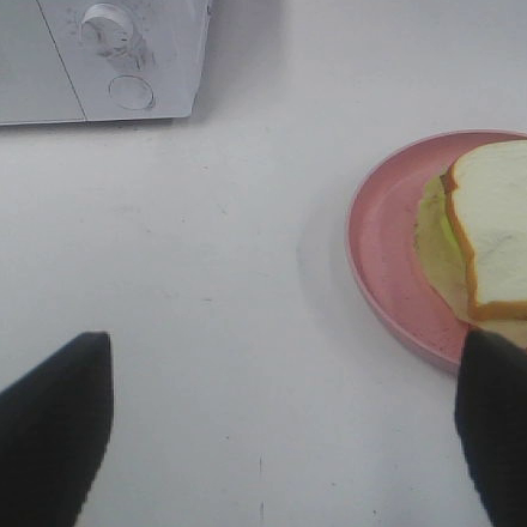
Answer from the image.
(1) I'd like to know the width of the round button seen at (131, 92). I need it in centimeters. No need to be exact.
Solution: 4
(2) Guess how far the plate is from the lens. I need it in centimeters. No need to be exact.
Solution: 41
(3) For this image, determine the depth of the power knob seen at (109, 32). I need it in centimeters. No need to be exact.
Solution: 44
